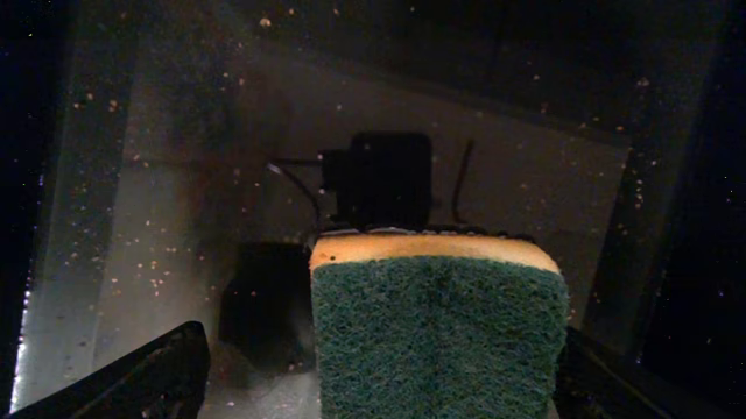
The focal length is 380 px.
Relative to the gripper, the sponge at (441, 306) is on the right.
